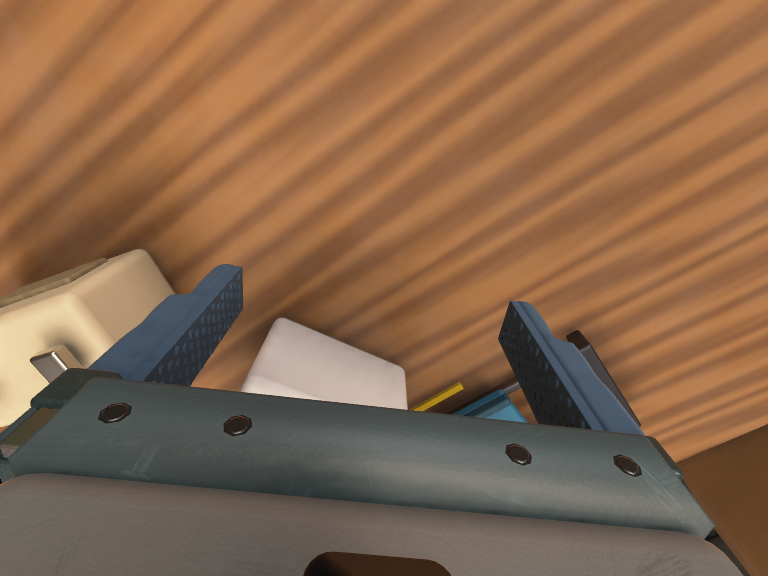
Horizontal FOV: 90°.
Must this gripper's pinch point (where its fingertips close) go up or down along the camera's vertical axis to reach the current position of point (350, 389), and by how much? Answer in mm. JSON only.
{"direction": "down", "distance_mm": 54}

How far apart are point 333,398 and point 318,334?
0.185 feet

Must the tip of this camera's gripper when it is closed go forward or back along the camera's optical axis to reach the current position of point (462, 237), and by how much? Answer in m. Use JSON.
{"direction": "forward", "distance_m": 0.076}

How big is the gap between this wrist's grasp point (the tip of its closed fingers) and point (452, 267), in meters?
0.099

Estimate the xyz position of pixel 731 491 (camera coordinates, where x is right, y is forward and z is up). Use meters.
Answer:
(1.137, 1.260, -0.666)

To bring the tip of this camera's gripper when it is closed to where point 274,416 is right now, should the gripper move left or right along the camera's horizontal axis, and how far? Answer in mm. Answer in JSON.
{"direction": "left", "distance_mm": 16}

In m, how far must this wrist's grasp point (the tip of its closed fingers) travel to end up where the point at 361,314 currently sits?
0.101

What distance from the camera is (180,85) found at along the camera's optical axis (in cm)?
20.3

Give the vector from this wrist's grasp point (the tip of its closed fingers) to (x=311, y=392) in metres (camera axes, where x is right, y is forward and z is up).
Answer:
(-0.037, 0.050, -0.051)

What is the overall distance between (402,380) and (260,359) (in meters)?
0.098

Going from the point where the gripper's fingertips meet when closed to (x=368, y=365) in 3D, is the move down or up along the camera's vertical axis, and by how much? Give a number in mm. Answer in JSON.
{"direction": "down", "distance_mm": 46}

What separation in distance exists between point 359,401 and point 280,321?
0.076m

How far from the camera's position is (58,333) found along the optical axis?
0.188 metres

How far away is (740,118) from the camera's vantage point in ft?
0.686

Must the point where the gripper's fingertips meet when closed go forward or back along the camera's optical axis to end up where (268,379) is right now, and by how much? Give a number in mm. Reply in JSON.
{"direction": "forward", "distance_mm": 43}

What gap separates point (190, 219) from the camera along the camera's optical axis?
235mm

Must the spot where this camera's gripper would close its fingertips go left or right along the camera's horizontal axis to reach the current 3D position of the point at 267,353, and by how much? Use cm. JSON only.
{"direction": "left", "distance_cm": 6.4}

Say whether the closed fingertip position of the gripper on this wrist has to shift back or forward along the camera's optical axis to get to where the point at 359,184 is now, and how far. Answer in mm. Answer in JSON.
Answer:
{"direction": "forward", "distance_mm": 62}

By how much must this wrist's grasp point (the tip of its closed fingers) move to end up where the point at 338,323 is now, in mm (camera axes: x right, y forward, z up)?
(-28, 103, -18)

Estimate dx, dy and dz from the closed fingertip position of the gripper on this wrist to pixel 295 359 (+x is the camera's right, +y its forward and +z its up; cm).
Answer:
(-4.9, 6.7, -3.6)
